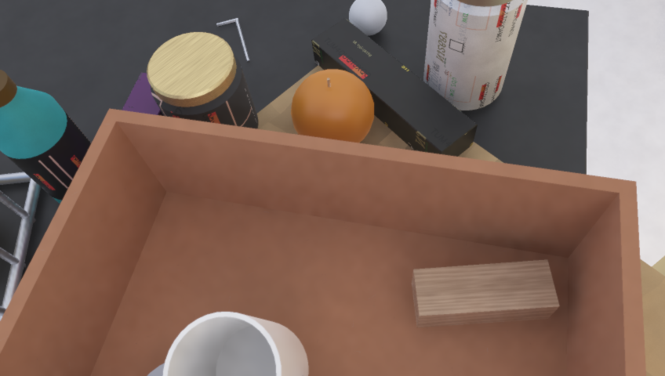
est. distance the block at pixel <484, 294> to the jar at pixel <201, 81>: 29.5cm
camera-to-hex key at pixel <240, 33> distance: 63.5cm
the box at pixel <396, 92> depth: 53.3cm
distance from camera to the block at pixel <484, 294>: 42.6cm
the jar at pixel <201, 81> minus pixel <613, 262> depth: 11.1cm
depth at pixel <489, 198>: 41.2cm
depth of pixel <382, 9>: 59.2cm
